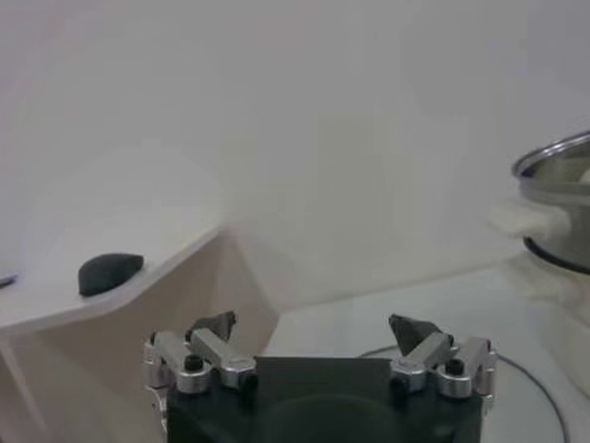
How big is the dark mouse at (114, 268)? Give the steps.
Actual size ≈ 8.8 cm
Opposite edges: (78, 281), (142, 260)
Apparent size = √((142 − 78)² + (281 − 260)²) = 67 px
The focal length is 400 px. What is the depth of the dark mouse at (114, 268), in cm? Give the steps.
Depth = focal length × actual size ÷ apparent size = 400 × 8.8 ÷ 67 = 52.5 cm
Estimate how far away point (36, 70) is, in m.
0.766
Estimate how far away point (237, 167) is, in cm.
74.1
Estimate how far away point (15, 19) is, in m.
0.744
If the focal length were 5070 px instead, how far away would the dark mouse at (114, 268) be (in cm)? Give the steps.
Depth = focal length × actual size ÷ apparent size = 5070 × 8.8 ÷ 67 = 665.9 cm
